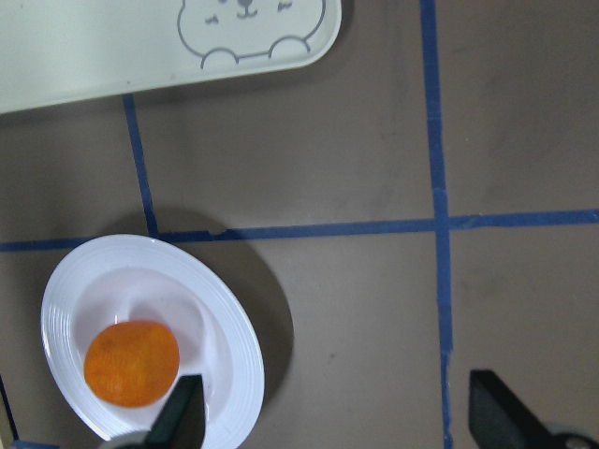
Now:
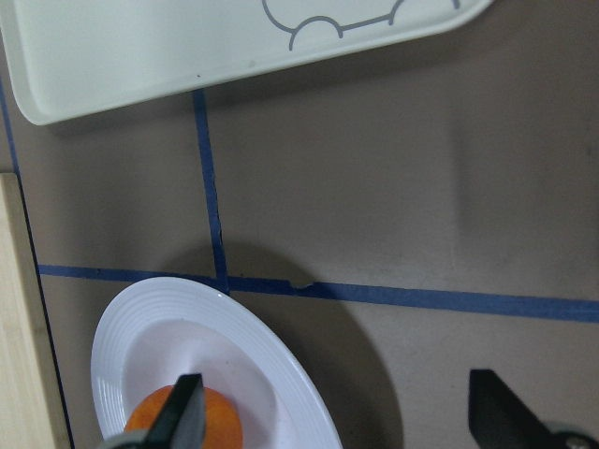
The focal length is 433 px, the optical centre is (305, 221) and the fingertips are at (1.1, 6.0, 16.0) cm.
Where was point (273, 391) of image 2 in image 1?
[201, 312]
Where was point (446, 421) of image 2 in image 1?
[319, 309]
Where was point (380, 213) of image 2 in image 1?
[269, 179]
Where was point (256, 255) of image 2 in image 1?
[182, 215]
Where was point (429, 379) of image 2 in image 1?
[306, 283]
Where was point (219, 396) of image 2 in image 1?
[157, 325]
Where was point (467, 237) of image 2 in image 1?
[322, 189]
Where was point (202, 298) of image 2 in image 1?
[144, 247]
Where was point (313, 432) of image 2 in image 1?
[235, 329]
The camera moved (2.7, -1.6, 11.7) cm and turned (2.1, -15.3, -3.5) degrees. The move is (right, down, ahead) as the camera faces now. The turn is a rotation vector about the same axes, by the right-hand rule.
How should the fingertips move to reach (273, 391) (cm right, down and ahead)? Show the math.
Match in image 1: (201, 312)
Lens distortion: small
With the camera's turn undone = (201, 312) rotated by (-2.1, 15.3, 3.5) degrees = (312, 323)
Disparity in y = 323 - 391 = -68 px
Pixels from centre = 323 - 221 = 102 px
Depth = (focal length × move down - pixels from centre × move ahead) / disparity = (433 × (-1.6) - 102 × 11.7) / (-68) = (-692.8 - 1193.4) / (-68) = -1886.2 / (-68) = 27.7 cm
Right of the camera = (x - centre x) × depth / focal length = (273 - 305) × 27.7 / 433 = -2.0 cm
Down from the camera = (y - centre y) × depth / focal length = (391 - 221) × 27.7 / 433 = 10.9 cm
From the fingertips = (right, down, depth) - fingertips = (-2.0, 10.9, 27.7) - (1.1, 6.0, 16.0) = (-3.1, 4.9, 11.7) cm
Is that point where the fingertips would close? no
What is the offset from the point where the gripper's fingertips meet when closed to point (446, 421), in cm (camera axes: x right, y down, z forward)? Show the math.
Match in image 1: (319, 309)
Lens distortion: small
With the camera's turn undone = (319, 309) rotated by (-2.1, 15.3, 3.5) degrees = (433, 334)
Disparity in y = 334 - 421 = -87 px
Pixels from centre = 334 - 221 = 113 px
Depth = (focal length × move down - pixels from centre × move ahead) / disparity = (433 × (-1.6) - 113 × 11.7) / (-87) = (-692.8 - 1322.1) / (-87) = -2014.9 / (-87) = 23.2 cm
Right of the camera = (x - centre x) × depth / focal length = (446 - 305) × 23.2 / 433 = 7.6 cm
Down from the camera = (y - centre y) × depth / focal length = (421 - 221) × 23.2 / 433 = 10.7 cm
From the fingertips = (right, down, depth) - fingertips = (7.6, 10.7, 23.2) - (1.1, 6.0, 16.0) = (6.5, 4.7, 7.2) cm
Is that point where the fingertips would close? no
